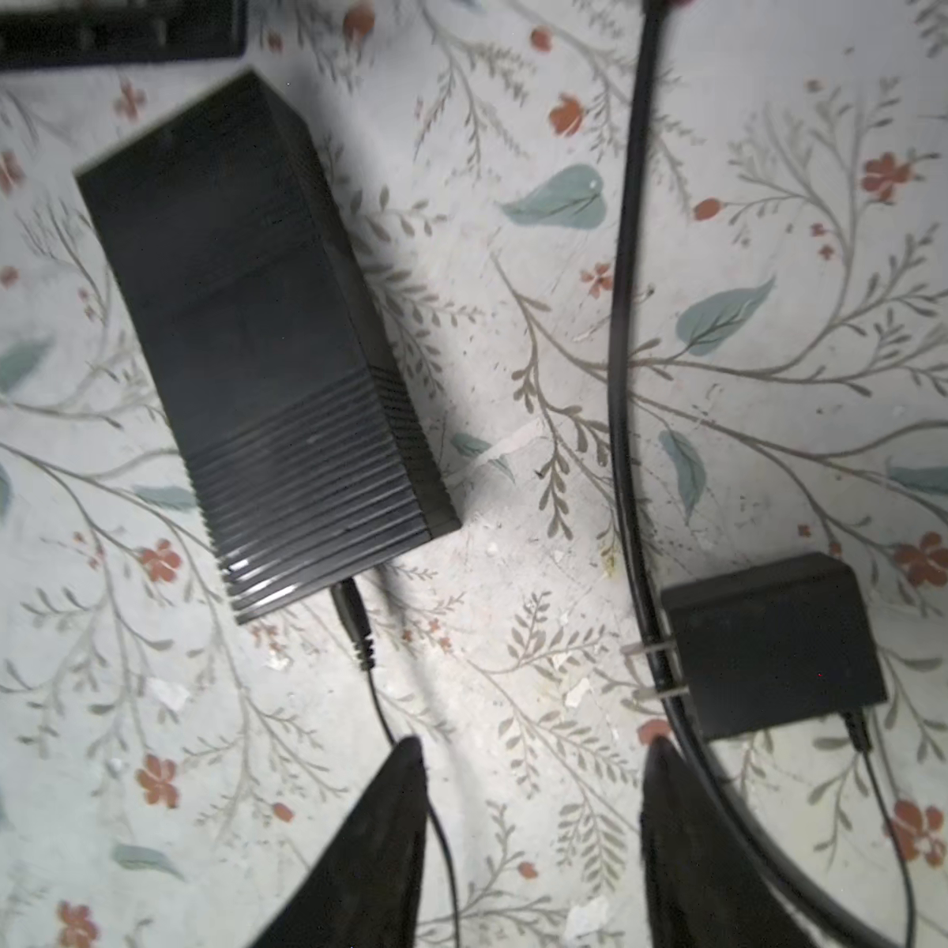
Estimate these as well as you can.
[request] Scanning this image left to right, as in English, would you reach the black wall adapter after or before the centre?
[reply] After
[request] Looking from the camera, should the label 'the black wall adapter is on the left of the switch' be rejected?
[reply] Yes
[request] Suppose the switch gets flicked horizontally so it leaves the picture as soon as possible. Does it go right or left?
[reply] Left
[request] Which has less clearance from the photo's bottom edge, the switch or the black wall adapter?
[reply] The black wall adapter
